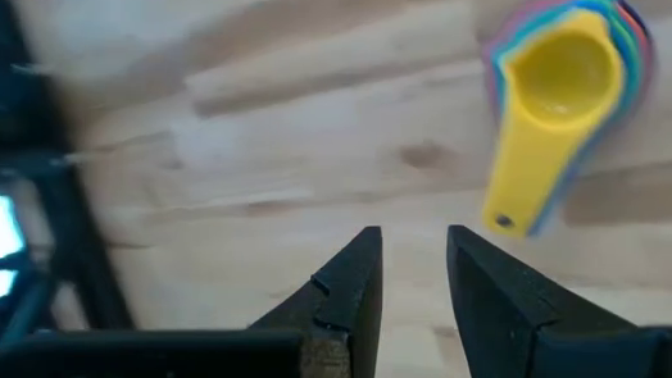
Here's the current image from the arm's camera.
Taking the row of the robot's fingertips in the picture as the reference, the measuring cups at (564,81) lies above it.
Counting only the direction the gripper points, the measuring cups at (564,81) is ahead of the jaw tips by 13cm.
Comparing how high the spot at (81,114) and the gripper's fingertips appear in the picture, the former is higher.
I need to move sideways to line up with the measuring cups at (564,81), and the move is 9cm to the right.
